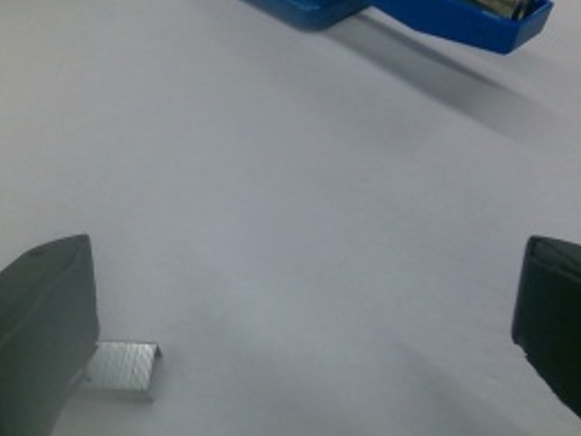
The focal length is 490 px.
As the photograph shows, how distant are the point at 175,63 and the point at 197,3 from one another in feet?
0.165

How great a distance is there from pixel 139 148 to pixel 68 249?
9.7cm

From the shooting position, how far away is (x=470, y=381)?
0.124 meters

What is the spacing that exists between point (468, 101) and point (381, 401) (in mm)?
124

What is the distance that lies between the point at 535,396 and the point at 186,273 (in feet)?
0.318

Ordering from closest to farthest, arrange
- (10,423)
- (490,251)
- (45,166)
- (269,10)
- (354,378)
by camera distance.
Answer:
1. (10,423)
2. (354,378)
3. (490,251)
4. (45,166)
5. (269,10)

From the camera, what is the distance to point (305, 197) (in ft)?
0.527

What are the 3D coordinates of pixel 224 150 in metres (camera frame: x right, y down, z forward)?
(-0.024, -0.024, 0.174)

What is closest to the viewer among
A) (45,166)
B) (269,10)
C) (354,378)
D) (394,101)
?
(354,378)

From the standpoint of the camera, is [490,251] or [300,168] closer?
[490,251]

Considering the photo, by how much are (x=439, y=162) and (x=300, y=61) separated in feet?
0.250

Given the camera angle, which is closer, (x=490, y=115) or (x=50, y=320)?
(x=50, y=320)

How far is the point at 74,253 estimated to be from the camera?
0.084 meters

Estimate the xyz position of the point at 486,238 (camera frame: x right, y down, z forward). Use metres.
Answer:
(0.059, 0.006, 0.152)

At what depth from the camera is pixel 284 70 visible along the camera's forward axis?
20.5cm

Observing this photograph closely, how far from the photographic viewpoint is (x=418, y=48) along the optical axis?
214mm

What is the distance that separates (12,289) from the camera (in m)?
0.070

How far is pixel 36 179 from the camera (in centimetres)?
16.5

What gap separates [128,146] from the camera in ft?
0.577

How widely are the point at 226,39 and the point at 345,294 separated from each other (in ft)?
0.452

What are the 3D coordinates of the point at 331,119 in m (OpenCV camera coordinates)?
(0.015, -0.037, 0.186)

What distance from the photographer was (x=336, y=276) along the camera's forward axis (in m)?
0.143
